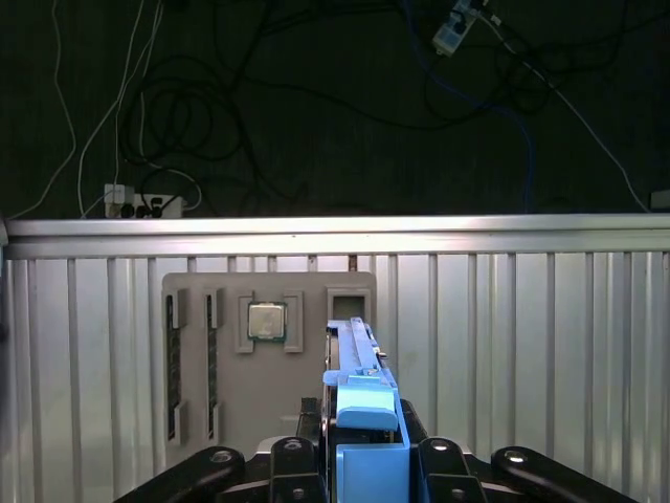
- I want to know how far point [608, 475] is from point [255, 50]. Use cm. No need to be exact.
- ~129 cm
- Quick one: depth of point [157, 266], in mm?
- About 410 mm from the camera.
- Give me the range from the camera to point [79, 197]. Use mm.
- 1248 mm, roughly.
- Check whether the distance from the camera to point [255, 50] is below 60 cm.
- No
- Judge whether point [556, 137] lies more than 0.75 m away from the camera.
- Yes
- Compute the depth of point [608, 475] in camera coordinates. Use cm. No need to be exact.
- About 42 cm from the camera.
